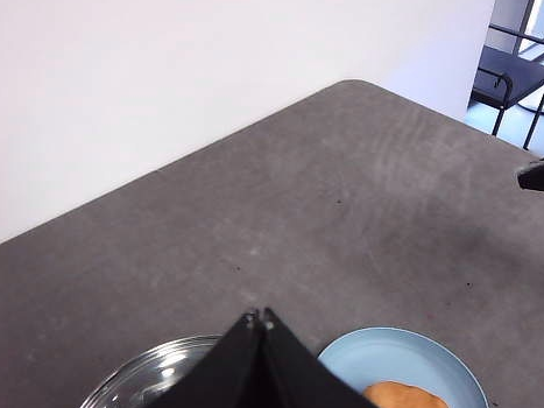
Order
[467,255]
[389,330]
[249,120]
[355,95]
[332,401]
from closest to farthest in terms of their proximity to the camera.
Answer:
1. [332,401]
2. [389,330]
3. [467,255]
4. [249,120]
5. [355,95]

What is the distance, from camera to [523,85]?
6.741 feet

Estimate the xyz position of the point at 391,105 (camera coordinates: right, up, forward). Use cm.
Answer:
(26.2, 21.6, 117.4)

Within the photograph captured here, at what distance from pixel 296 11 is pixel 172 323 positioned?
665 mm

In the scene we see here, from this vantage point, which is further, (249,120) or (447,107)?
(447,107)

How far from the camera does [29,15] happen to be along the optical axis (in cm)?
69.9

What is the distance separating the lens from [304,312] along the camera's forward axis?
72.6 cm

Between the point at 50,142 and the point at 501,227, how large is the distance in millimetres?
721

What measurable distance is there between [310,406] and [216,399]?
0.050 ft

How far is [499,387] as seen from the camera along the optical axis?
0.639 metres

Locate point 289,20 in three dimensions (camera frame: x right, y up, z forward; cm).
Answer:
(3.4, 36.0, 105.1)

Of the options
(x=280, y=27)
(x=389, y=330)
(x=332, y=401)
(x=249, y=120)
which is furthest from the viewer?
(x=249, y=120)

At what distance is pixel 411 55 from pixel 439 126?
41.7cm

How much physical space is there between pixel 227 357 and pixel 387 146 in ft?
3.235

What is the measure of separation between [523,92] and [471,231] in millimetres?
1416

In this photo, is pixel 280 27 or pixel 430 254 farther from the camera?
pixel 280 27

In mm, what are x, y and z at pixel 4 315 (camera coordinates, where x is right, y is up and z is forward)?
(-366, -152, 713)

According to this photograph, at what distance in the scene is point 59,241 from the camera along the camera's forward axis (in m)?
0.828

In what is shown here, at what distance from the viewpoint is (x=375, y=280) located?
0.773m

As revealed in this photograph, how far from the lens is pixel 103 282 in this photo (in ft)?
2.495

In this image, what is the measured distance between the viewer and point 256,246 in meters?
0.826

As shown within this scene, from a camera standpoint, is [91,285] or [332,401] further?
[91,285]

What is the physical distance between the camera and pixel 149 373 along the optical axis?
1.657ft
